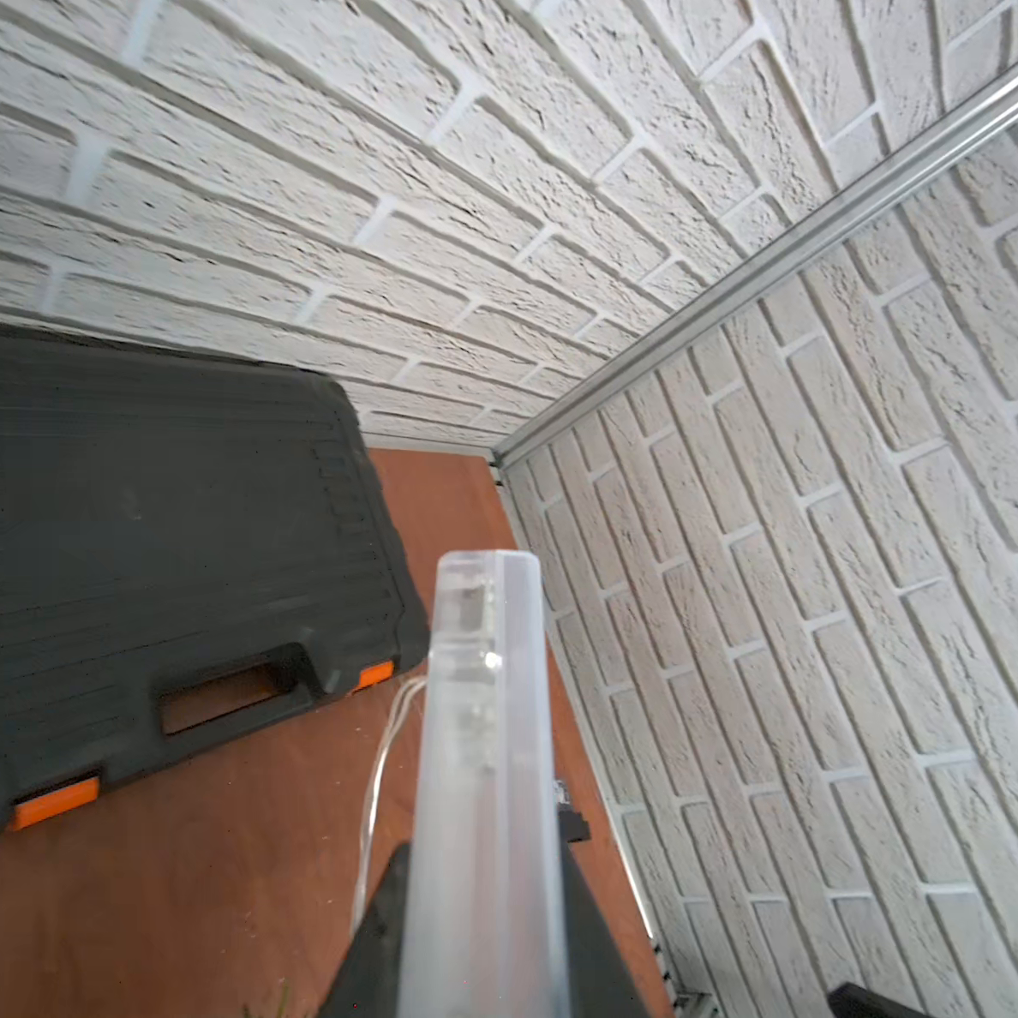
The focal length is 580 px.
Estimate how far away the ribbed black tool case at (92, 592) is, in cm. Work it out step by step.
True size ≈ 27.8 cm
Edge pixels: (4, 326), (152, 770)
Size in the image = √((152 − 4)² + (770 − 326)²) = 468 px
Depth = focal length × true size / size in the image = 580 × 27.8 / 468 = 34.5 cm
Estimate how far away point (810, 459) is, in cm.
62.3
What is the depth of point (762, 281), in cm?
62.6
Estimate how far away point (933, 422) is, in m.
0.553
